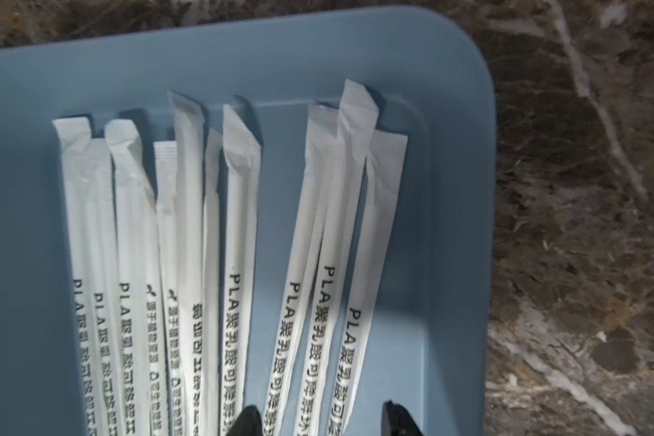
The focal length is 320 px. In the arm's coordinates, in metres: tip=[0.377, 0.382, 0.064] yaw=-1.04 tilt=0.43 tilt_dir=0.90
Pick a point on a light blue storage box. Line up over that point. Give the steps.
Light blue storage box: pixel (284, 62)
Where the gripper would land: (335, 360)
Error right in the picture ≈ -0.016 m
Error up in the picture ≈ 0.105 m
Picture right, in the arm's axes = (cos(yaw), sin(yaw)) = (cos(-1.04), sin(-1.04)) = (0.506, -0.862)
Picture up, in the arm's axes = (-sin(yaw), cos(yaw)) = (0.862, 0.506)
Move = error right × picture right + error up × picture up = -0.016 × (0.506, -0.862) + 0.105 × (0.862, 0.506) = (0.082, 0.067) m
Goal = tip + move = (0.377, 0.382) + (0.082, 0.067) = (0.459, 0.449) m
Distance to move = √(0.082² + 0.067²) = 0.106 m
Lined up before moving (within 0.02 m)? 0.106 ≥ 0.02, so no
